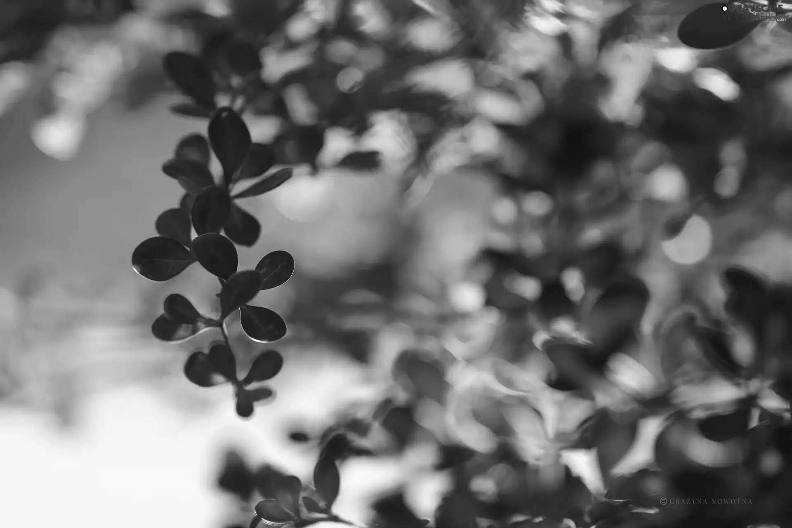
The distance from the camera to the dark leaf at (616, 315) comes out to 22 cm.
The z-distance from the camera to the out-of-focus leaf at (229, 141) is 18 cm.
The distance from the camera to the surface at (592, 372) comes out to 22 cm.
